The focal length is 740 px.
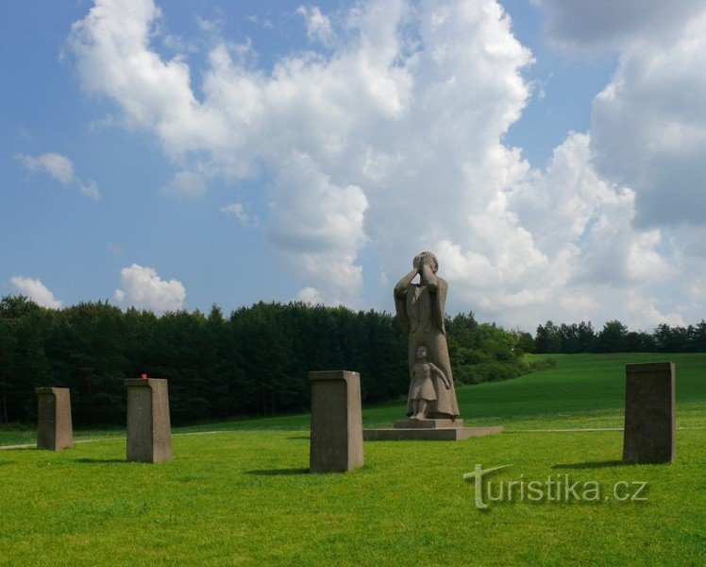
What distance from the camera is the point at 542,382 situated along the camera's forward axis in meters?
72.0

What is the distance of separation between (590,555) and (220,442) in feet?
47.2

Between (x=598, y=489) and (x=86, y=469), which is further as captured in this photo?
(x=86, y=469)

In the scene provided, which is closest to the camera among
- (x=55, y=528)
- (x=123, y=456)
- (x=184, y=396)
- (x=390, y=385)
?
(x=55, y=528)

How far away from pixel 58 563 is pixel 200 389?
186ft

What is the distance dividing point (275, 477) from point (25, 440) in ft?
57.4

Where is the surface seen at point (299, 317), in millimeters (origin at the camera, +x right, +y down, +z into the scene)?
(-5556, 3589, 77000)

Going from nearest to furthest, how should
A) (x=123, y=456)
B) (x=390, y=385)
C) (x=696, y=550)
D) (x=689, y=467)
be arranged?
(x=696, y=550) → (x=689, y=467) → (x=123, y=456) → (x=390, y=385)

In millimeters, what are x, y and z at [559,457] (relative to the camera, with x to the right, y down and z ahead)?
(3227, 2725, 11562)

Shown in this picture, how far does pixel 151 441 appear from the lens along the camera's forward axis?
43.1 ft

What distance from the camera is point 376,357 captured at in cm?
7488

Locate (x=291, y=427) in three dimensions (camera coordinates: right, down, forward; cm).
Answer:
(-267, 621, 3191)

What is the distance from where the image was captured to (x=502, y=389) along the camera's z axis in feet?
213

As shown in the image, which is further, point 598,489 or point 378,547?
point 598,489

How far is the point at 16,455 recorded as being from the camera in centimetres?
1602

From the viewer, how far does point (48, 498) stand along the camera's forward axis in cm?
951

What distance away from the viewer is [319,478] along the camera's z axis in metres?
10.2

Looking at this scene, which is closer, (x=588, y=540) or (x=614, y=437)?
(x=588, y=540)

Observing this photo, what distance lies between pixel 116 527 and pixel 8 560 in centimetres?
125

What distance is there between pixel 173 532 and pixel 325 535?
1.56 metres

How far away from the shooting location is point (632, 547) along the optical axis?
618 cm

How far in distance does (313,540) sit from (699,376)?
69001 mm

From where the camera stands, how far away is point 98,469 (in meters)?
12.4
